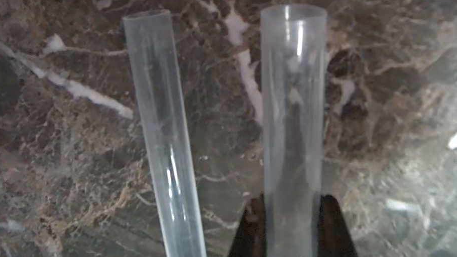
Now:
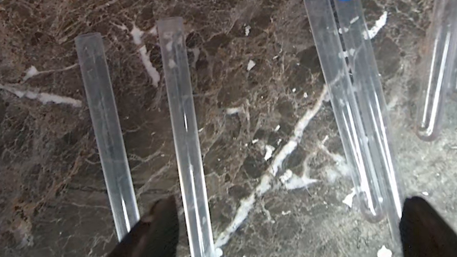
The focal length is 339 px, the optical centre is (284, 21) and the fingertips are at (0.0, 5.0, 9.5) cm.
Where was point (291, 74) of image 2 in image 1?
out of view
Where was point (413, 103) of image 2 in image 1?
out of view
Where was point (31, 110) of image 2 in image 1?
[57, 101]
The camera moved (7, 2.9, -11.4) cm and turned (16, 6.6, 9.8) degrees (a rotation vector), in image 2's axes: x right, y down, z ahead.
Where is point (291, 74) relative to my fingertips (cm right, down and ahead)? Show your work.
Match in image 1: out of view, so can't triangulate
Depth by eye ≈ 20.8 cm
Right of the camera ≈ 0.4 cm
Down from the camera ≈ 3.0 cm
Offset = (right, down, depth) − fingertips = (0.4, 3.0, 20.8) − (0.0, 5.0, 9.5) = (0.4, -2.0, 11.3) cm
Between the fingers? no
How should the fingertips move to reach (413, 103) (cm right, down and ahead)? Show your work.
Match in image 1: out of view, so can't triangulate
Depth by eye ≈ 19.8 cm
Right of the camera ≈ 7.5 cm
Down from the camera ≈ 4.5 cm
Offset = (right, down, depth) − fingertips = (7.5, 4.5, 19.8) − (0.0, 5.0, 9.5) = (7.5, -0.5, 10.3) cm
Between the fingers? no
